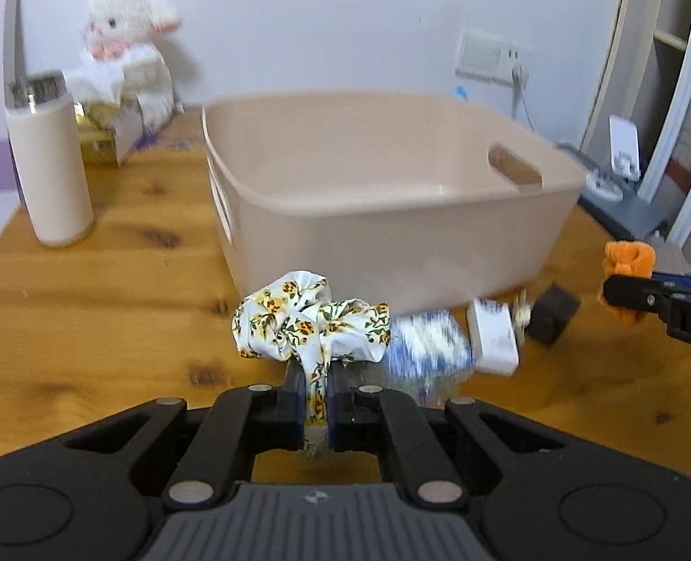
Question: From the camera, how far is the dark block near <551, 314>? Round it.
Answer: 30 centimeters.

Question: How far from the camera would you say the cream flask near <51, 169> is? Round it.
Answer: 29 centimeters.

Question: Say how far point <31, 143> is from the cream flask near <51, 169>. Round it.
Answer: 3 centimeters.

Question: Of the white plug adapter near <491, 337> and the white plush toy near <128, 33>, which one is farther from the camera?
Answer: The white plush toy.

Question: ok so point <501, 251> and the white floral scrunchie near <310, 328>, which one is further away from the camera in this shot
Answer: Point <501, 251>.

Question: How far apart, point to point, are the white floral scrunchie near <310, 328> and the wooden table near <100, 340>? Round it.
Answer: 20 centimeters.

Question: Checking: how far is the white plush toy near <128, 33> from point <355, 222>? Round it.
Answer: 49 centimeters.

